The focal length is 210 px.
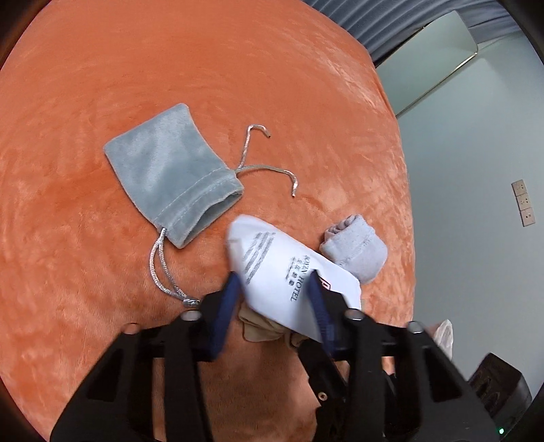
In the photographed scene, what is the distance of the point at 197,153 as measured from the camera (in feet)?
0.475

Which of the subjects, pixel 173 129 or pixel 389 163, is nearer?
pixel 173 129

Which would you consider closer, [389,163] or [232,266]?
[232,266]

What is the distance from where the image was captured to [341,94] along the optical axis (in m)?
0.316

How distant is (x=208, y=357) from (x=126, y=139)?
0.147m

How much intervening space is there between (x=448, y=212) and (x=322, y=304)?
1.305 m

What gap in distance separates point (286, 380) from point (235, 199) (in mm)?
153

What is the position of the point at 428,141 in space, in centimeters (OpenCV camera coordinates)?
(115.6, -58.6, 115.1)

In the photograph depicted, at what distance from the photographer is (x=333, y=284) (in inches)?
5.07

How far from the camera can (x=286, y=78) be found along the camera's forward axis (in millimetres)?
242

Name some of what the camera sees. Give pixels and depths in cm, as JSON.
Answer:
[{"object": "grey velvet pouch", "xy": [170, 173], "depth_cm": 13.2}, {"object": "white paper packet", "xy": [289, 272], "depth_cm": 12.1}]

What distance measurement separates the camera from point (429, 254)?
0.948m

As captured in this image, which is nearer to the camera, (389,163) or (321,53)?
(389,163)

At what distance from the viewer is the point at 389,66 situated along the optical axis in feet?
3.777

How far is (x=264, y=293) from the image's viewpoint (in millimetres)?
116

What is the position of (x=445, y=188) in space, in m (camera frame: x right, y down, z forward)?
(1.072, -0.200, 0.962)

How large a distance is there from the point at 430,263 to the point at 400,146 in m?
0.887

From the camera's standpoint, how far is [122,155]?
0.114 m
